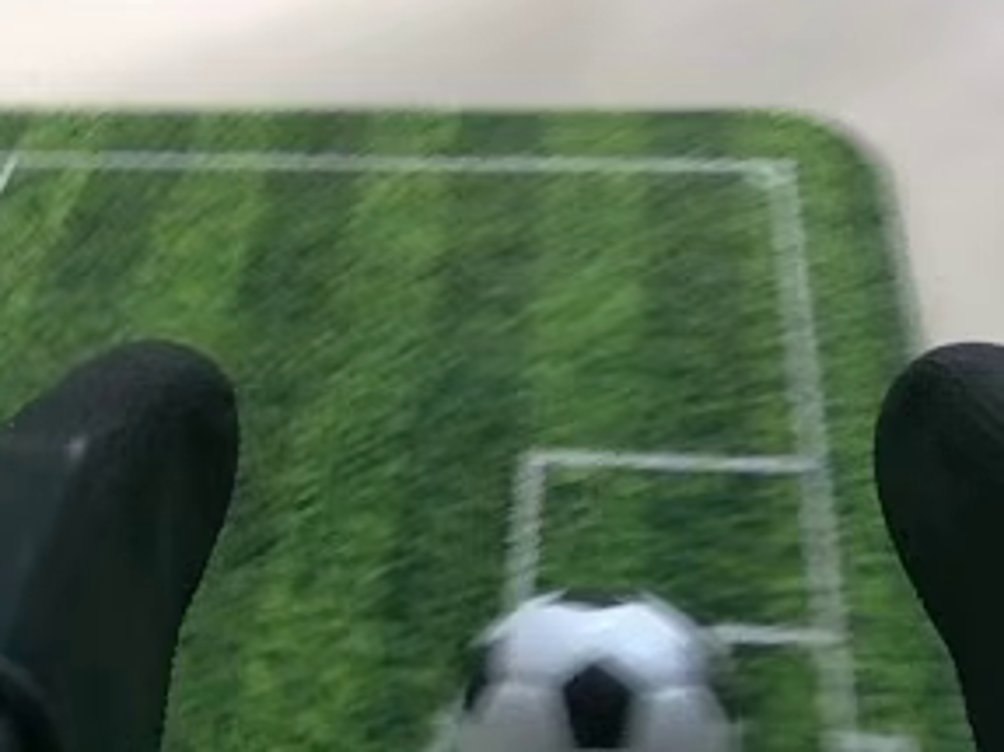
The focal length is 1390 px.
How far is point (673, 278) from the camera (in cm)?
17.9
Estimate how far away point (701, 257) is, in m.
0.181
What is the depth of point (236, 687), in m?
0.142
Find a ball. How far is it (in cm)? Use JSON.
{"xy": [589, 732], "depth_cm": 11.1}
